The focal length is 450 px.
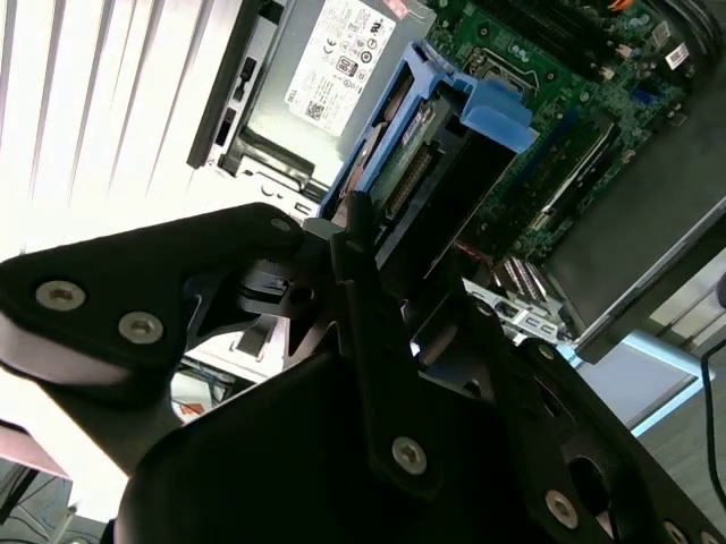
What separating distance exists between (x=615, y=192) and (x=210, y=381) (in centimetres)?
146.0

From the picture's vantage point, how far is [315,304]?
4.54 inches

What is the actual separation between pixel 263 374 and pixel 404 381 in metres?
0.594

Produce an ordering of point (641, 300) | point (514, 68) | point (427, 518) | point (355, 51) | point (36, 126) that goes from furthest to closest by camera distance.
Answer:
point (36, 126) → point (514, 68) → point (641, 300) → point (355, 51) → point (427, 518)

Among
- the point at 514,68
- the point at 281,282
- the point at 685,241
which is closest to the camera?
the point at 281,282

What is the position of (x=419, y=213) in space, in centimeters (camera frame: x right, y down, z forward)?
(1.6, -1.6, 12.8)

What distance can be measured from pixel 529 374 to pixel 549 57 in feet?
1.269

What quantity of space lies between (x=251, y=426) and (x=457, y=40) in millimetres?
409

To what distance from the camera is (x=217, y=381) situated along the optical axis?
5.066 ft

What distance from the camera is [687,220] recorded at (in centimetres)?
34.1

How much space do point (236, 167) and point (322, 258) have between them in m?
0.209

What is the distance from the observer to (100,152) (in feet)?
1.558

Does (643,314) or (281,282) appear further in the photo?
(643,314)

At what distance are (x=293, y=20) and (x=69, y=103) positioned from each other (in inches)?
12.41

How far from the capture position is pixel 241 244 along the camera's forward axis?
98 millimetres

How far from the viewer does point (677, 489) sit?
0.089 meters

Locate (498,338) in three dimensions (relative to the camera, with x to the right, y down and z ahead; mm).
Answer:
(34, 17, 112)

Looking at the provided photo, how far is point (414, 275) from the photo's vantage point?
0.449 ft

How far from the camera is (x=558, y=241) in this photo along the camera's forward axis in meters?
0.491

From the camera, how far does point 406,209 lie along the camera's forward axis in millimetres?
132

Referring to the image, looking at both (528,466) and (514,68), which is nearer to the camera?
(528,466)

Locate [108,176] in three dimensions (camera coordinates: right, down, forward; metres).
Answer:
(-0.279, -0.103, 0.489)
